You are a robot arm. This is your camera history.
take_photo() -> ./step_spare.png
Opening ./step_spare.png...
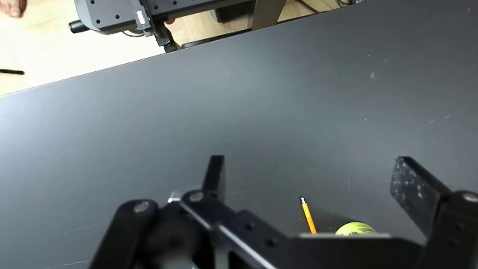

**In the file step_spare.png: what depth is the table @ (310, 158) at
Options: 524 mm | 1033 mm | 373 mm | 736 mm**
524 mm

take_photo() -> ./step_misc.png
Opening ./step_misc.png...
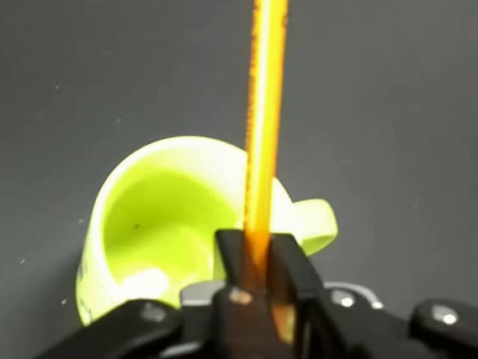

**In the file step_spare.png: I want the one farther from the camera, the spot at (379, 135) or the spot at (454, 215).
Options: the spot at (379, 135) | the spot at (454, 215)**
the spot at (379, 135)

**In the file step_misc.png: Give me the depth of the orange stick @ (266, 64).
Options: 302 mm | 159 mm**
159 mm

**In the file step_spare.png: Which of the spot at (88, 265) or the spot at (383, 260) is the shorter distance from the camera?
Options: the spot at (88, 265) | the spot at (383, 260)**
the spot at (383, 260)

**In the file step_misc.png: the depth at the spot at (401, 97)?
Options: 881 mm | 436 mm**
436 mm

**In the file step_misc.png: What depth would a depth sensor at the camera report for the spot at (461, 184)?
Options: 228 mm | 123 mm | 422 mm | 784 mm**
422 mm

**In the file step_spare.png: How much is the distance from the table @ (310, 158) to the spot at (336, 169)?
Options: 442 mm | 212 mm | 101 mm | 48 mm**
48 mm

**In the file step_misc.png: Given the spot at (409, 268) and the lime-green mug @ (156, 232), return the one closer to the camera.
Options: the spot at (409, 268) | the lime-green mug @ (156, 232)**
the lime-green mug @ (156, 232)

